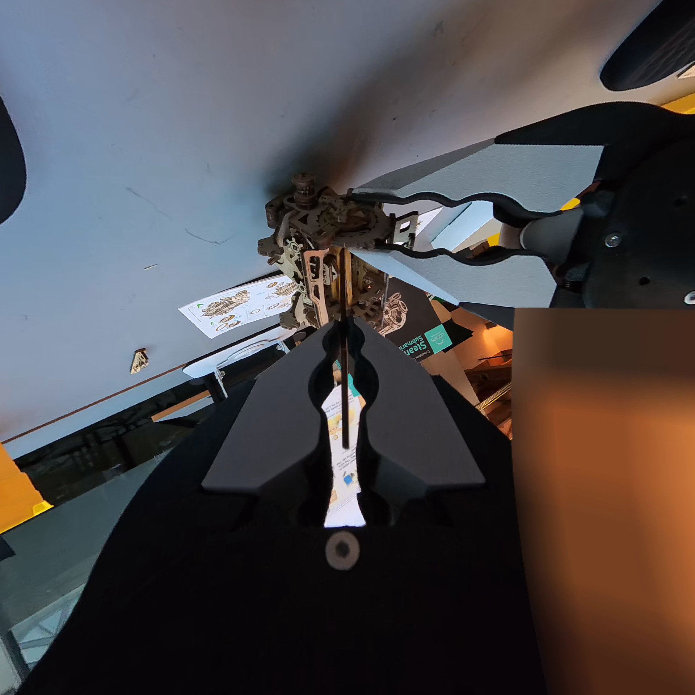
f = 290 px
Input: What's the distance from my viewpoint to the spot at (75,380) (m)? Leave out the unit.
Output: 0.293
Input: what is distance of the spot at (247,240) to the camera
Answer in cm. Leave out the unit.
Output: 20.3
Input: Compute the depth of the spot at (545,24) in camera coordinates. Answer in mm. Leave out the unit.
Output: 148
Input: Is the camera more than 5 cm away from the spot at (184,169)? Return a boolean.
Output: true
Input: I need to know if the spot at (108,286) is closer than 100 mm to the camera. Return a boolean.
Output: false
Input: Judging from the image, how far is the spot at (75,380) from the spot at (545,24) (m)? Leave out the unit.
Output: 0.447
